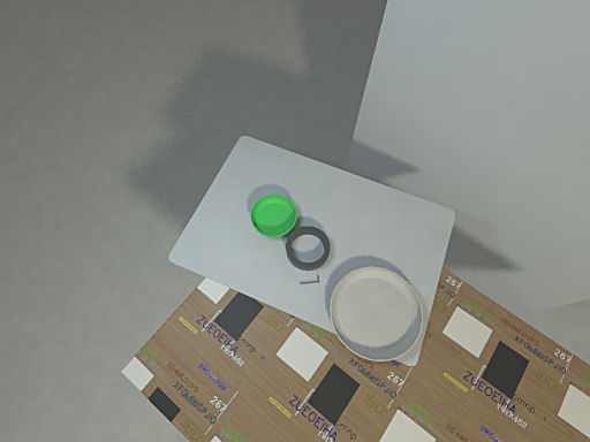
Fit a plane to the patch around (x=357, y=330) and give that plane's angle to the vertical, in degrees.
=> 90
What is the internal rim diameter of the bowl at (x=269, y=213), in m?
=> 0.102
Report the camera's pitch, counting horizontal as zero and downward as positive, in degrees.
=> 66
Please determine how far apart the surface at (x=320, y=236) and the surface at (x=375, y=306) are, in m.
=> 0.190
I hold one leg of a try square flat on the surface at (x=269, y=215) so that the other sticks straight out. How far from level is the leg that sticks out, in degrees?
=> 90
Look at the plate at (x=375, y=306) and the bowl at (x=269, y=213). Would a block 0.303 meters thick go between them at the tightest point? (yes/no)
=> No
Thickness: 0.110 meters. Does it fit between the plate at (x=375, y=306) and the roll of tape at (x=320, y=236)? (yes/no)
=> No
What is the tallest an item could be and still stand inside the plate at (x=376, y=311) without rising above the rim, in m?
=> 0.021
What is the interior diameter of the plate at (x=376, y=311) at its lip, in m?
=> 0.186
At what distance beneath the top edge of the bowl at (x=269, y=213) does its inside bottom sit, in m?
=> 0.022
